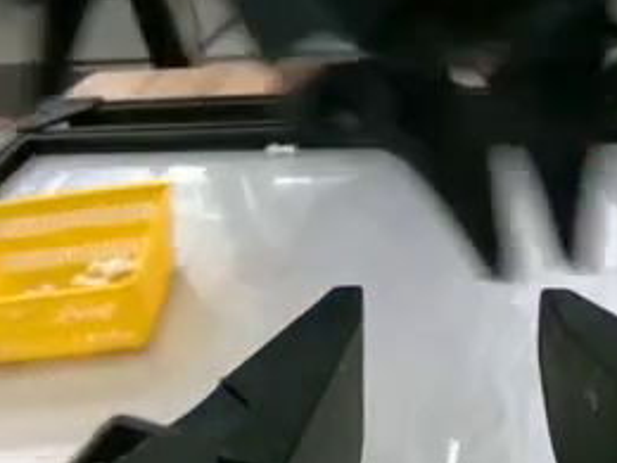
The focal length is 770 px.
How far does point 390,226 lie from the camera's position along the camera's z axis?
530 mm

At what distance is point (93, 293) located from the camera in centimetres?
45.0

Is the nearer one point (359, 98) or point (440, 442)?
point (359, 98)

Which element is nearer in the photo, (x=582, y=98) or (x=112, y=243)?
(x=582, y=98)

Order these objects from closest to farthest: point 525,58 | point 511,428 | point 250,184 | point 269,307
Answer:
point 525,58, point 511,428, point 269,307, point 250,184

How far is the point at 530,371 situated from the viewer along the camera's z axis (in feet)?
1.31

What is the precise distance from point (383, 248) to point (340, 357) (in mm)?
434

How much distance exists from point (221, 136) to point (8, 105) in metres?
2.74

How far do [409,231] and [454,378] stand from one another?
14.0 centimetres

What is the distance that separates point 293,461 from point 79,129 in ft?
2.32

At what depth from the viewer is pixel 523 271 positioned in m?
0.47

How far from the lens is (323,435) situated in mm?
72

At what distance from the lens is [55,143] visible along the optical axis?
72.1 centimetres

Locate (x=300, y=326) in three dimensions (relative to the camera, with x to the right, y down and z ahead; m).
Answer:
(-0.001, 0.011, 0.092)

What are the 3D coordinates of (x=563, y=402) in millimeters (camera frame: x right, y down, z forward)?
(31, 21, 92)

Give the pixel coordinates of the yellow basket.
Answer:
[46,274]

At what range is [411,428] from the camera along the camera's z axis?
387mm

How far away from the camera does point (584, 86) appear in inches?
9.25
